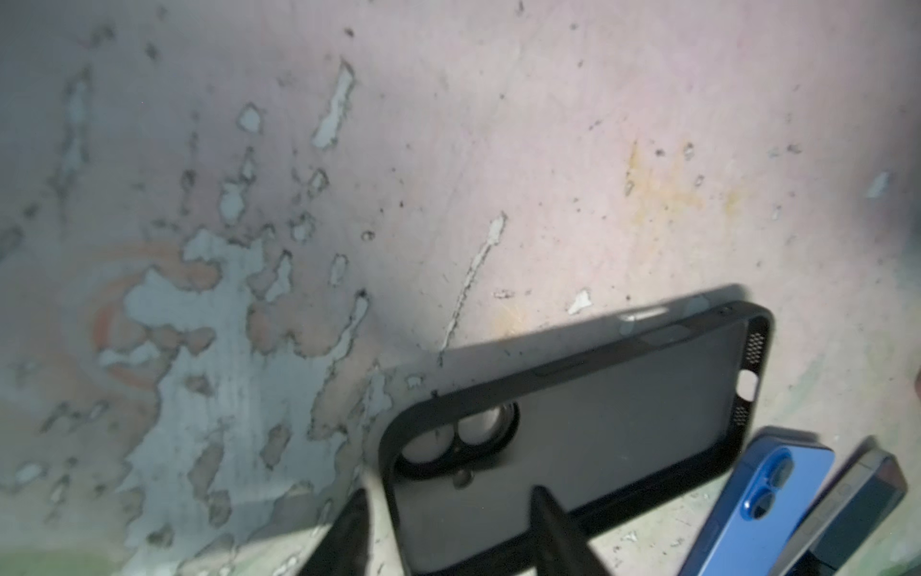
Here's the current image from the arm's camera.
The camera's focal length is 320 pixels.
Which way should the end effector shift to line up with the cobalt-blue phone, left or right?

Compared with the jaws, the cobalt-blue phone is off to the right.

Sideways distance, fingertips to the black phone case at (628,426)?

The sideways correction needed to align the end effector with the black phone case is 7.1cm to the right.

The cobalt-blue phone: still ahead of the fingertips after they advance 6.7cm in the direction they face?

no

